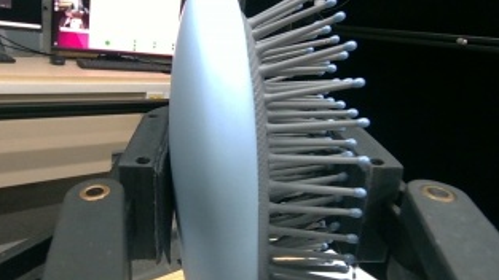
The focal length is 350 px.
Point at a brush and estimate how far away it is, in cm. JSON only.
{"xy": [238, 244], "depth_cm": 7.1}
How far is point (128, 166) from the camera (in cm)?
7.8
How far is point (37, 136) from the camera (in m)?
1.26
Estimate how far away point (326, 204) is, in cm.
8.5
